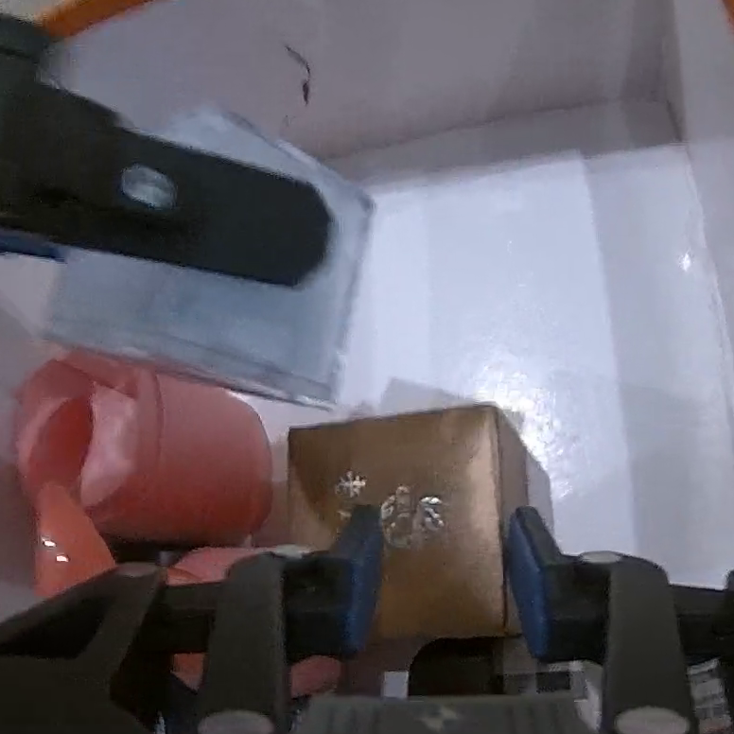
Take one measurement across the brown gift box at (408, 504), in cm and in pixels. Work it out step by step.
Actual size ≈ 4.2 cm
Opposite edges: (404, 414), (416, 639)
Apparent size = √((416 − 404)² + (639 − 414)²) = 225 px
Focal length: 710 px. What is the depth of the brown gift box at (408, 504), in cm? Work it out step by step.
Depth = focal length × actual size / apparent size = 710 × 4.2 / 225 = 13.3 cm
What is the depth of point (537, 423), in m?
0.211
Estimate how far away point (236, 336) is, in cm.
11.0
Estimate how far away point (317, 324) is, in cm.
12.1
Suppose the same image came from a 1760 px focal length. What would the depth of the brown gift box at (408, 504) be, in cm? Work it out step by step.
Depth = focal length × actual size / apparent size = 1760 × 4.2 / 225 = 32.9 cm
